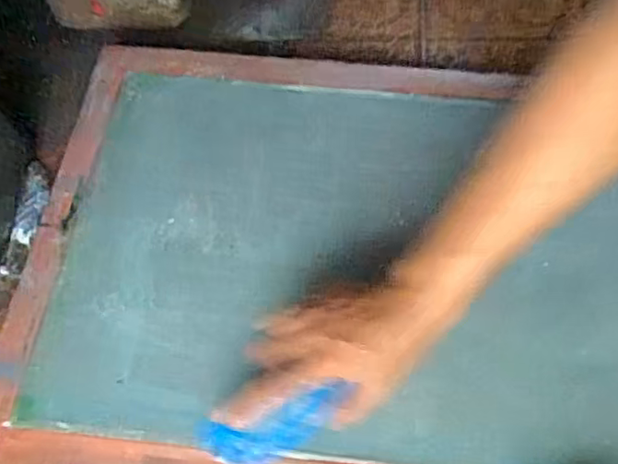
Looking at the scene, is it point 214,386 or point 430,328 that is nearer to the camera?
point 430,328

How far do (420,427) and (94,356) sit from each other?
1.009 ft

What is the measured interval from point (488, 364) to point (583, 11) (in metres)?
0.452

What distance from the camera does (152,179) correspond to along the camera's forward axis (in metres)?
0.617

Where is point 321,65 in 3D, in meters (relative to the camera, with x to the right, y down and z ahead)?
(0.018, -0.179, 0.649)

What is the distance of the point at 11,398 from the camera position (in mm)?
527

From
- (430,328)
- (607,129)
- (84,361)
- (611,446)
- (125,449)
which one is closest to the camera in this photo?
(607,129)

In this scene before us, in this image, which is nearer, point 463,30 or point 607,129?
point 607,129

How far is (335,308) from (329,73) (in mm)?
324

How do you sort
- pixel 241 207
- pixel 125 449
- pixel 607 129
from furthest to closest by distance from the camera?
pixel 241 207, pixel 125 449, pixel 607 129

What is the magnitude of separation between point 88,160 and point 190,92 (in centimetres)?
13.3

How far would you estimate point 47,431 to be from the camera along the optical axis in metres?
0.503

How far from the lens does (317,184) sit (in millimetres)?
588

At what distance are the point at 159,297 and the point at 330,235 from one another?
174mm

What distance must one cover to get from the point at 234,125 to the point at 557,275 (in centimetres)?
37.2

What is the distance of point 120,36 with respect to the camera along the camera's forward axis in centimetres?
78.8

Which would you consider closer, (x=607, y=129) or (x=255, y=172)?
(x=607, y=129)

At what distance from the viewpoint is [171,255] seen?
568 mm

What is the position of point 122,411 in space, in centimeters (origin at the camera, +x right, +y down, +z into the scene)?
(-16.5, 16.2, 50.0)

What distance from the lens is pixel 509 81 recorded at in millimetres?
598

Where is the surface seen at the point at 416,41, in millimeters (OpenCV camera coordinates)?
(133, -224, 691)

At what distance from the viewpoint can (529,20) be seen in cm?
67.0

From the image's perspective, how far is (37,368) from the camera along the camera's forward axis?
536 mm
